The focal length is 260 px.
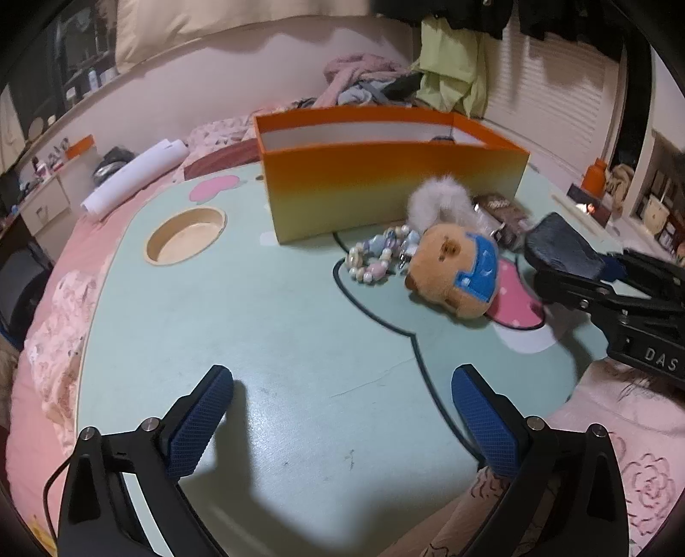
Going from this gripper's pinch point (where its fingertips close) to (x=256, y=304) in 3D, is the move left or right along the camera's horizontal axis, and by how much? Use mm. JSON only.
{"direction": "left", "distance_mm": 51}

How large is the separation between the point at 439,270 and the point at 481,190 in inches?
5.13

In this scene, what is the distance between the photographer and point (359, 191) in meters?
0.176

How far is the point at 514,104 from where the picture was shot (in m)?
0.652

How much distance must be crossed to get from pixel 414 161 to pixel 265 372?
166 mm

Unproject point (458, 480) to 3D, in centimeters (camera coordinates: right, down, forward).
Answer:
(5.3, 8.9, 8.5)

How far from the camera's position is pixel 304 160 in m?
0.147

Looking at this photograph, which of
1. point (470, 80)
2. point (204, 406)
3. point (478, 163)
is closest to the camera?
point (204, 406)

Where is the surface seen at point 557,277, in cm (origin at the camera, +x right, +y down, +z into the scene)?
(13.3, -0.4, 12.1)

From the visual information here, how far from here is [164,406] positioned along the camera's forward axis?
0.108m

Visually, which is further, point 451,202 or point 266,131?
point 266,131

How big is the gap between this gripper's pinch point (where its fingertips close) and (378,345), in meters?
0.021

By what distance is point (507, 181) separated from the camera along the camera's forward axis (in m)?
0.206

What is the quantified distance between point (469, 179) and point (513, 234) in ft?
0.195

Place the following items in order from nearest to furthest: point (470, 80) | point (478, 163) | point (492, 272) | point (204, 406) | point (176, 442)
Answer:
1. point (176, 442)
2. point (204, 406)
3. point (492, 272)
4. point (478, 163)
5. point (470, 80)

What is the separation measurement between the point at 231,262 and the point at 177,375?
3.58 inches

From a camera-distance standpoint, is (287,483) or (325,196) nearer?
(287,483)

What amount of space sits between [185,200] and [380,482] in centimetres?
30.6

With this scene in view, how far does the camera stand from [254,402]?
0.115 m

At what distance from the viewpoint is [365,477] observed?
0.092 meters

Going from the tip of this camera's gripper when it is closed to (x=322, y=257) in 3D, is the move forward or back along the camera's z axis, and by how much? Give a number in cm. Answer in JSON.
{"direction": "forward", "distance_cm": 5.0}

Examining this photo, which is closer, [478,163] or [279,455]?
[279,455]

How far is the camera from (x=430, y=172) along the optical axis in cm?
17.8

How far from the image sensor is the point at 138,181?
748 mm

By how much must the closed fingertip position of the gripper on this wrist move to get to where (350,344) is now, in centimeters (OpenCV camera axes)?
(0.6, -0.3, 0.7)

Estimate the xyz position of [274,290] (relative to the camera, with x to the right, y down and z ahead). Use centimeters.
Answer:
(-4.1, 0.4, 16.2)

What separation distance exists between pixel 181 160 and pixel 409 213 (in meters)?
1.055
